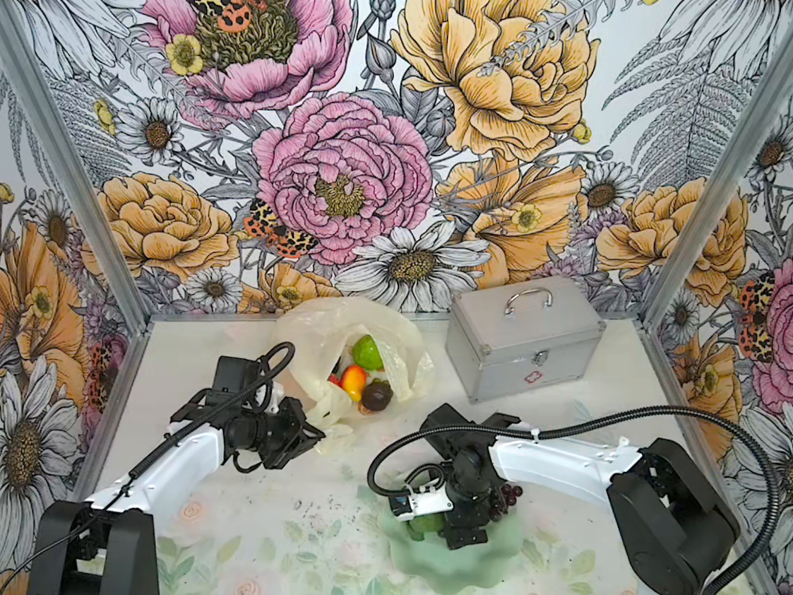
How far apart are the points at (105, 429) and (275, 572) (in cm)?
50.1
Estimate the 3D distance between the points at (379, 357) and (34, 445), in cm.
60.5
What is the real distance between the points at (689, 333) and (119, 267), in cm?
123.1
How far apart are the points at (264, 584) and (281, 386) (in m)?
0.317
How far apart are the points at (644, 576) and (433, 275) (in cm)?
80.7
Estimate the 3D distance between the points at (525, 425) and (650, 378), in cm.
62.8
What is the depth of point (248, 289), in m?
1.233
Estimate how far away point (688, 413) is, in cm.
53.9
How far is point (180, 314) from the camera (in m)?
1.297
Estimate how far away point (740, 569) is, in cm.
50.0
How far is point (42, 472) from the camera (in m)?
0.917
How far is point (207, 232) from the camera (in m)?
1.117
